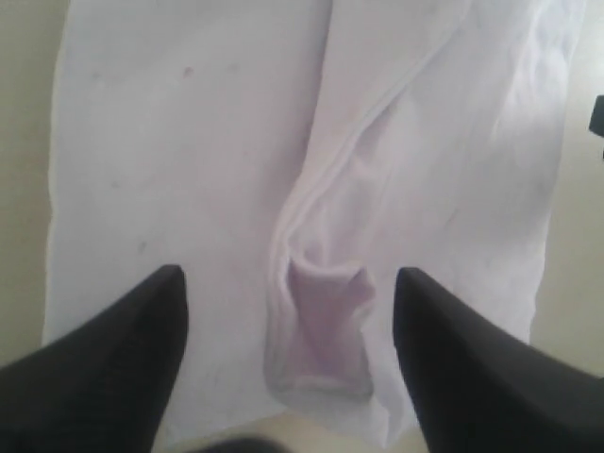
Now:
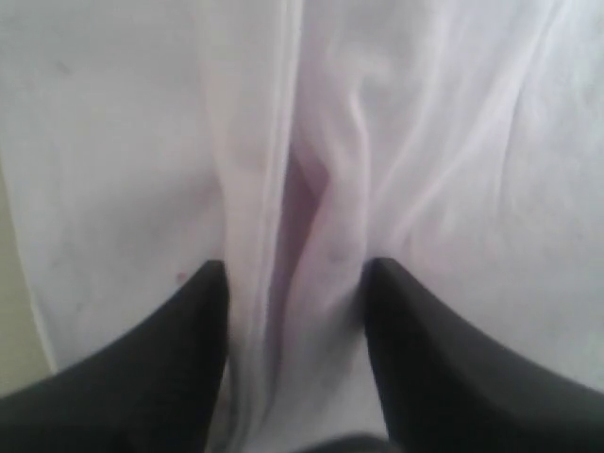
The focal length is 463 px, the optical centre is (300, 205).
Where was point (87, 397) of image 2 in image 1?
on the gripper
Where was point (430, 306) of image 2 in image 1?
on the gripper
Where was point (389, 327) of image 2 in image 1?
on the gripper
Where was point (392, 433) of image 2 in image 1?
on the gripper
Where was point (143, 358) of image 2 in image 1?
on the gripper
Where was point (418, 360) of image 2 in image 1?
on the gripper
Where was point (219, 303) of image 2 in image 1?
on the gripper
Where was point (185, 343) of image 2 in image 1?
on the gripper
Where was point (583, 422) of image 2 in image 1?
on the gripper
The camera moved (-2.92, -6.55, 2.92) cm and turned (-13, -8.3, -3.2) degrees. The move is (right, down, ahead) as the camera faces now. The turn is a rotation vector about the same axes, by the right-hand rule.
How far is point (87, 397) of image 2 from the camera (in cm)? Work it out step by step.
Match in image 1: it moves with the camera, so can't triangulate
Estimated depth ≈ 6.0 cm
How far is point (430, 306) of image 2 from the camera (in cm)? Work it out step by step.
Match in image 1: it moves with the camera, so can't triangulate
Estimated depth ≈ 9.7 cm
